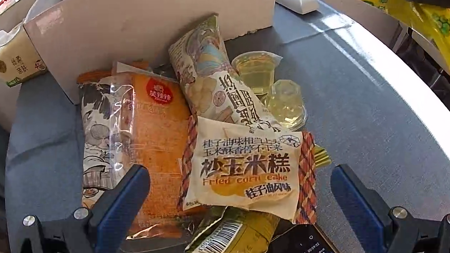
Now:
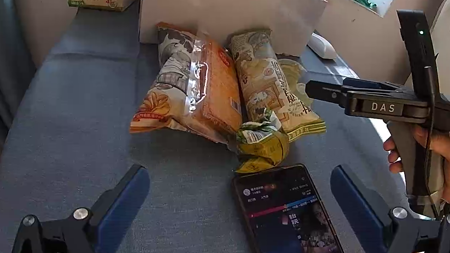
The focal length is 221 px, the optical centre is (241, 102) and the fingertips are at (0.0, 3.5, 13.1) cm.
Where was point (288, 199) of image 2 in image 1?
out of view
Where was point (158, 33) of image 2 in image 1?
[80, 92]
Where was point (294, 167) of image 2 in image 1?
[295, 227]
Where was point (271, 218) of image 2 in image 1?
out of view
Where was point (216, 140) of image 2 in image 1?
[171, 245]
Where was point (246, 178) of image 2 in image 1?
out of view
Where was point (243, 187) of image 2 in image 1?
out of view
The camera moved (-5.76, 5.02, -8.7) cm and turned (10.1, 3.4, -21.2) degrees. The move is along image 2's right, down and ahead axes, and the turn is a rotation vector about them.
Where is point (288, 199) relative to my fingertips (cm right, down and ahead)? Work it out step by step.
Match in image 1: out of view, so can't triangulate
Depth ≈ 17.6 cm
Right of the camera ≈ 4.1 cm
Down from the camera ≈ 8.4 cm
From the fingertips = (right, down, depth) − fingertips = (4.1, 8.4, 17.6) − (0.0, 3.5, 13.1) = (4.1, 4.9, 4.5) cm
Is that point where the fingertips would close? no
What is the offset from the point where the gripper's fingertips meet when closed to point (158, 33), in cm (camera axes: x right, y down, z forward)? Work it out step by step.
Match in image 1: (80, 92)
Lens distortion: too large to triangulate
Depth ≈ 26.0 cm
Right of the camera ≈ -10.7 cm
Down from the camera ≈ -9.0 cm
From the fingertips = (right, down, depth) − fingertips = (-10.7, -9.0, 26.0) − (0.0, 3.5, 13.1) = (-10.7, -12.5, 12.9) cm
Is that point where the fingertips would close? no
